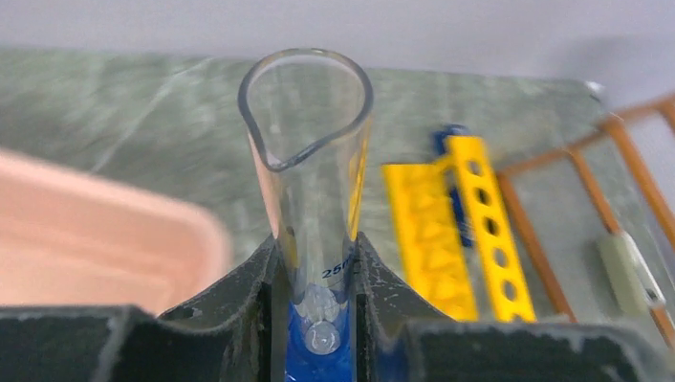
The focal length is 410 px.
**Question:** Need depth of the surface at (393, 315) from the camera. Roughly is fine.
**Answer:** 8 centimeters

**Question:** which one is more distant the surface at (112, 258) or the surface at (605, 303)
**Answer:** the surface at (605, 303)

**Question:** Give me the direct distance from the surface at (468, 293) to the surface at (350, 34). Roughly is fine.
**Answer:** 32 centimeters

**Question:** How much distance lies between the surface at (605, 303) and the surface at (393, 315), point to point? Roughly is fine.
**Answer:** 61 centimeters

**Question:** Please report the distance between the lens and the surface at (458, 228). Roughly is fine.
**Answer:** 49 centimeters

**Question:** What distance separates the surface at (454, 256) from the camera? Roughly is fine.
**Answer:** 47 centimeters

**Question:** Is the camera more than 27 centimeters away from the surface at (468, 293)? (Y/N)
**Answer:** Y

